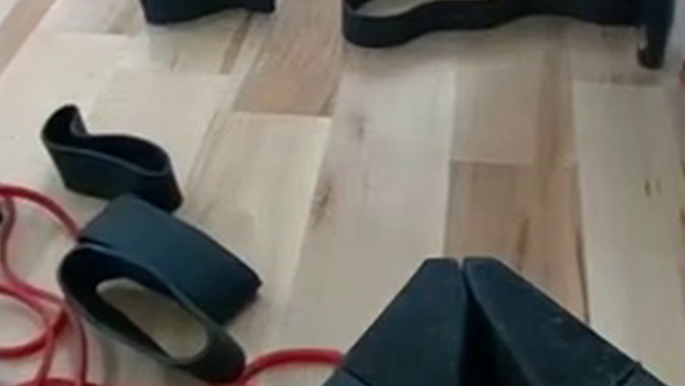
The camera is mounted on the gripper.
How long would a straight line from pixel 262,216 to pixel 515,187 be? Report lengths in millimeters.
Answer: 84 mm.
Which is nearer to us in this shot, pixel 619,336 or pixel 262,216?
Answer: Pixel 619,336.
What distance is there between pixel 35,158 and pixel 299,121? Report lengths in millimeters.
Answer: 93 mm.
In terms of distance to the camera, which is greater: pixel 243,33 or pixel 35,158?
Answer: Pixel 243,33.
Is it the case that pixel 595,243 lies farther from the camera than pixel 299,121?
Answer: No.
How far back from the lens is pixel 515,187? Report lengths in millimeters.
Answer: 286 mm.
